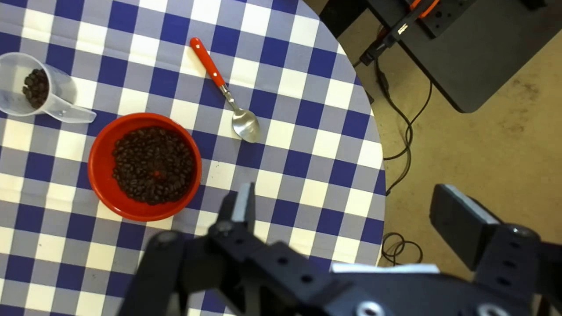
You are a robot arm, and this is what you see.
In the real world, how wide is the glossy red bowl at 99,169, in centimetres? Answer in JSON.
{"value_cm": 16.1}
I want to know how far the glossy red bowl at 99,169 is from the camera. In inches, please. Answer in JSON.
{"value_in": 18.8}
